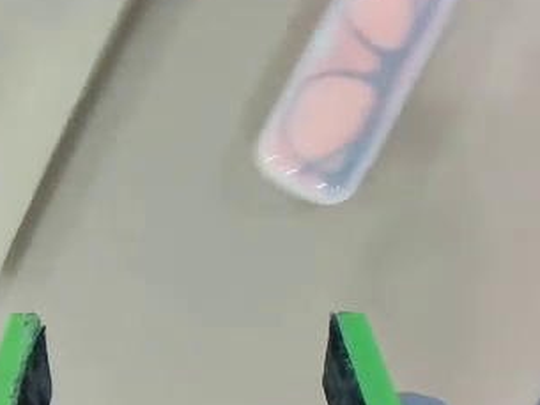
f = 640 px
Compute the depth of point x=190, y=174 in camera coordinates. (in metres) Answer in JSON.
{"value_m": 0.37}
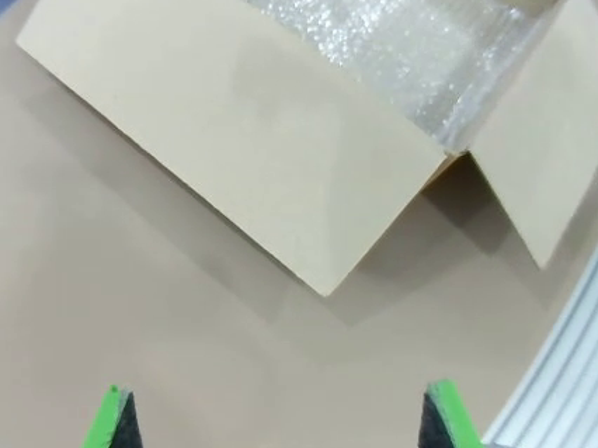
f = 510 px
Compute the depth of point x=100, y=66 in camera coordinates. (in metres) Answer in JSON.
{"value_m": 0.36}
